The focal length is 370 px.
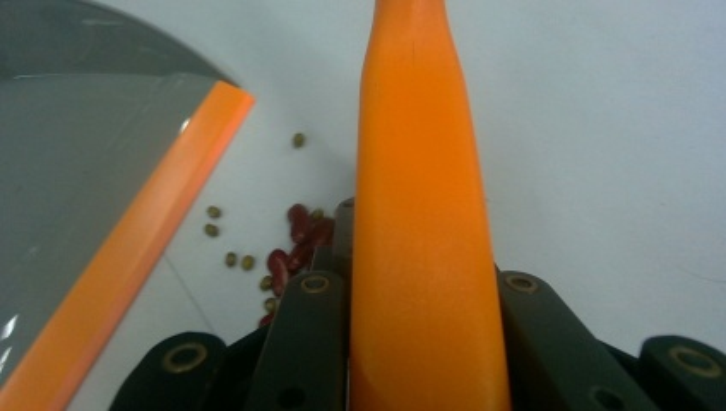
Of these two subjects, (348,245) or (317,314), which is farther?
(348,245)

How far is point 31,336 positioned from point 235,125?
101 millimetres

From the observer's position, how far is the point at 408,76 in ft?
0.280

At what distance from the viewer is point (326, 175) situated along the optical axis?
14.6cm

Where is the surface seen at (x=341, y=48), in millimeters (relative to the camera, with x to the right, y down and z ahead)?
(-10, -73, 174)

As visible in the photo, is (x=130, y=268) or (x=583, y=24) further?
(x=583, y=24)

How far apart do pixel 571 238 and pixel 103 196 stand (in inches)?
6.98

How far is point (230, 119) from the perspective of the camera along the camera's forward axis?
15.7cm

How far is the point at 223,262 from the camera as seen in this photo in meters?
0.132

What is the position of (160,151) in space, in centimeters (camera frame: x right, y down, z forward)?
(-8.3, -2.2, 15.2)

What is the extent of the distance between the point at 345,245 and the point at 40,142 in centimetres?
14.8

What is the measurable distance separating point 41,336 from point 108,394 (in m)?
0.030

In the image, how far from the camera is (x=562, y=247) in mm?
134

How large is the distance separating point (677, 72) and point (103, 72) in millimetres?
262

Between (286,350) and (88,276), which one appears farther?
(88,276)

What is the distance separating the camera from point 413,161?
0.252 feet

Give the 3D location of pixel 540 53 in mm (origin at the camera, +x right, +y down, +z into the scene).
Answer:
(83, -71, 173)

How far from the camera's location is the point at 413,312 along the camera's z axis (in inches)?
2.55

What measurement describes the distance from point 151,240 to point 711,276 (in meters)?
0.200

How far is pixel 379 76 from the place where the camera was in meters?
0.086

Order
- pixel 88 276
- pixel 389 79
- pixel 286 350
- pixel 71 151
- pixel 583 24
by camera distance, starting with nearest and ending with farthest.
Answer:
1. pixel 286 350
2. pixel 389 79
3. pixel 88 276
4. pixel 71 151
5. pixel 583 24

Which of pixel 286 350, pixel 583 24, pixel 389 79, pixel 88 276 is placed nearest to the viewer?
pixel 286 350

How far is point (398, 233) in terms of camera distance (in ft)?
0.233
